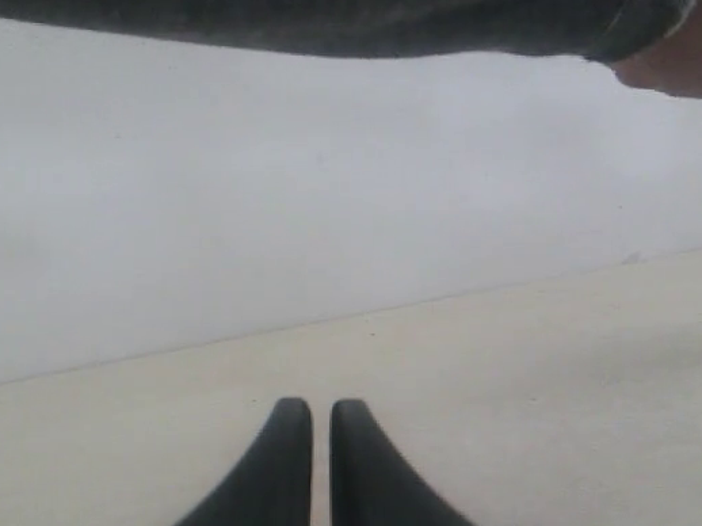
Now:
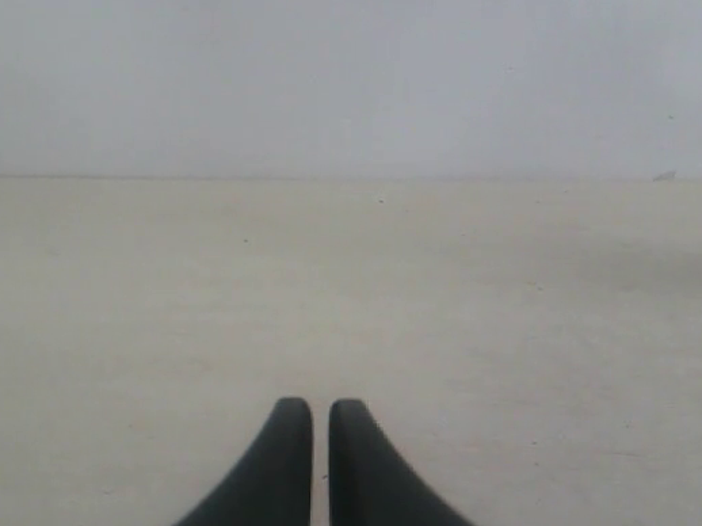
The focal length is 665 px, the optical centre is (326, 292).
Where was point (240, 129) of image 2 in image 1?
[233, 296]
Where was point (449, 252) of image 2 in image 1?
[443, 376]
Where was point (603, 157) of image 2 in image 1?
[568, 255]
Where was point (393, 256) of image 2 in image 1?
[392, 391]
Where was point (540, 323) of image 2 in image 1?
[538, 435]
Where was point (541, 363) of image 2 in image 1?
[546, 478]
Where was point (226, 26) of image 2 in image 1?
[205, 214]
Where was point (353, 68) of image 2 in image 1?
[323, 225]
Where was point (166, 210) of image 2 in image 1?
[177, 385]
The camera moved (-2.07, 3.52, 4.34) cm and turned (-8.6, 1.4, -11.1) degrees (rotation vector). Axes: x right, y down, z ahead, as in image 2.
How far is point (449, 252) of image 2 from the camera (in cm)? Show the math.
Same point in image 1: (443, 376)
Lens distortion: small
Corrected for the turn = (443, 376) rotated by (8.6, -1.4, 11.1) degrees = (417, 295)
Parallax in y = 295 - 252 = 43 px
Pixels from centre = 295 - 292 = 3 px
Depth = (focal length * move down - pixels from centre * move ahead) / parallax = (665 * 3.52 - 3 * 4.34) / 43 = (2340.8 - 13.02) / 43 = 2327.78 / 43 = 54.1 cm
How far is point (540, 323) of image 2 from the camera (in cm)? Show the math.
Same point in image 1: (538, 435)
Lens distortion: small
Corrected for the turn = (538, 435) rotated by (8.6, -1.4, 11.1) degrees = (494, 368)
Parallax in x = 494 - 540 = -46 px
Pixels from centre = 494 - 326 = 168 px
Depth = (focal length * move right - pixels from centre * move ahead) / parallax = (665 * (-2.07) - 168 * 4.34) / (-46) = (-1376.55 - 729.12) / (-46) = -2105.67 / (-46) = 45.8 cm
